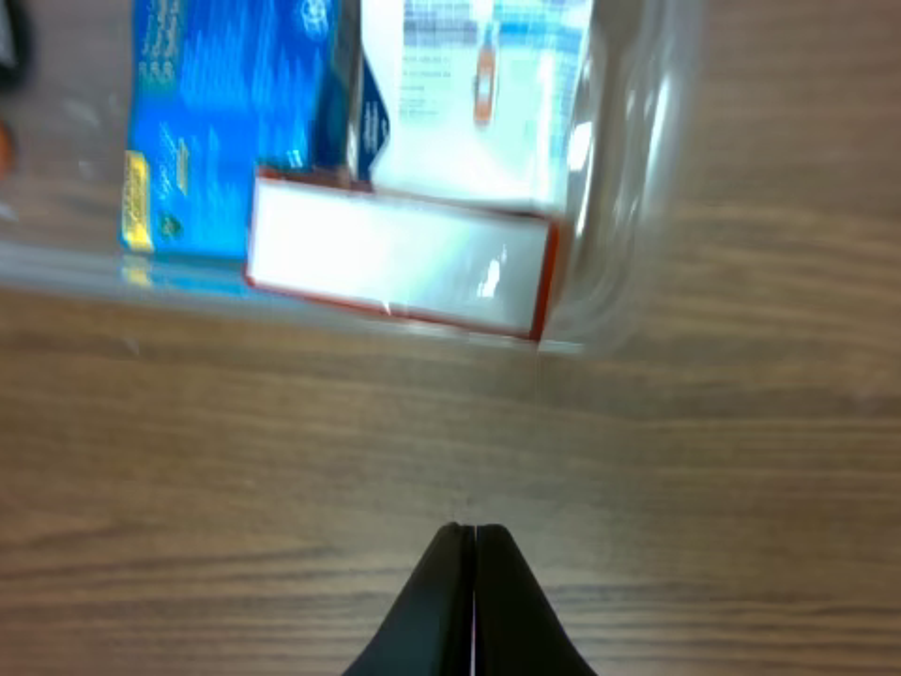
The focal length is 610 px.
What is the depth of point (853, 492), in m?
0.253
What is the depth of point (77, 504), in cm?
29.9
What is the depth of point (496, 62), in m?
0.222
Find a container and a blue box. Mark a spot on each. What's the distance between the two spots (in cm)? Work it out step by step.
Container: at (21, 231), depth ≈ 28.6 cm
Blue box: at (246, 62), depth ≈ 22.6 cm
Gap across the image ≈ 13.9 cm
Depth gap = 28.6 − 22.6 = 6.0 cm
Distance = √(gap across the image² + depth gap²) = √(13.9² + 6.0²) = 15.1 cm
